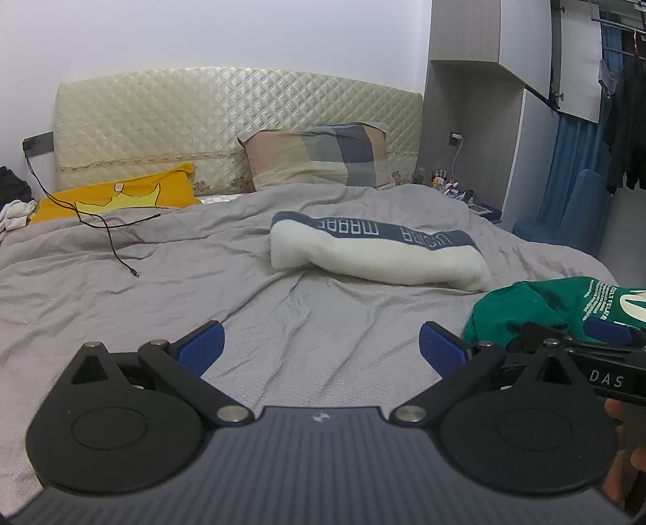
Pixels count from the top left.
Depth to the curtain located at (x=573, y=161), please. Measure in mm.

The picture puts the curtain located at (x=573, y=161) at a depth of 1551 millimeters.

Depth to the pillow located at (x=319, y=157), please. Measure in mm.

The picture puts the pillow located at (x=319, y=157) at a depth of 1219 millimeters.

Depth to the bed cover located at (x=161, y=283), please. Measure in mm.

The picture puts the bed cover located at (x=161, y=283) at a depth of 478 millimeters.

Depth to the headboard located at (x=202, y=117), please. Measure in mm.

The picture puts the headboard located at (x=202, y=117) at a depth of 1098 millimeters.

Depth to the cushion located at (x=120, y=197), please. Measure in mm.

The picture puts the cushion located at (x=120, y=197) at a depth of 839 millimeters.

